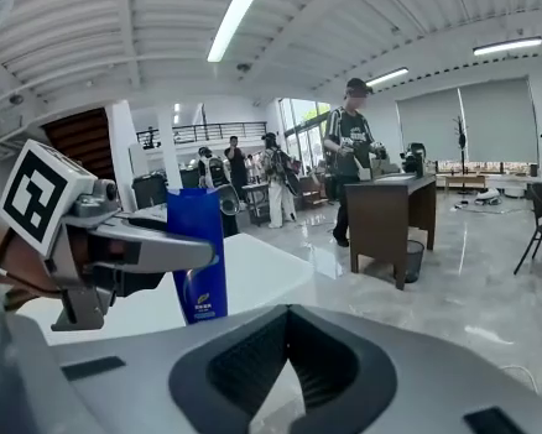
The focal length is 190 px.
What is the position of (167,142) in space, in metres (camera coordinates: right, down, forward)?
(-1.689, -1.183, 2.716)

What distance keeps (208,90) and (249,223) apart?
2.651m

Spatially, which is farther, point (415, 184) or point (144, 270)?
point (415, 184)

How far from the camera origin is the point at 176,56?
1897mm

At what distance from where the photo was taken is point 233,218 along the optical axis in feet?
9.493

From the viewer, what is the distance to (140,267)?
13.0 cm

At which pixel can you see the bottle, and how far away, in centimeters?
(203,293), 17.1 centimeters

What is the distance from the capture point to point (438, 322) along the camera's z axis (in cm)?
73.2

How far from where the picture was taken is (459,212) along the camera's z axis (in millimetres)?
2113

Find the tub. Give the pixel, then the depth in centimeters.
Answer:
[199, 260], 15.5 centimeters

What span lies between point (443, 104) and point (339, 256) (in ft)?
16.026

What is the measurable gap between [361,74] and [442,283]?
4142 millimetres

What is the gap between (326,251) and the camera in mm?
1980

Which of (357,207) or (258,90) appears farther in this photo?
(258,90)

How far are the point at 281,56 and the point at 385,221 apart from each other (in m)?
3.103

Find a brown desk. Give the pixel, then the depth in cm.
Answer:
(391,219), 105.3 cm

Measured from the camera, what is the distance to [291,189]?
3.187 meters

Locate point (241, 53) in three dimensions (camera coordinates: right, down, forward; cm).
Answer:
(-50.3, -251.6, 231.1)

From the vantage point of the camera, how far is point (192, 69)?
8.215ft

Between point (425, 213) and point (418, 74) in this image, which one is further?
point (418, 74)
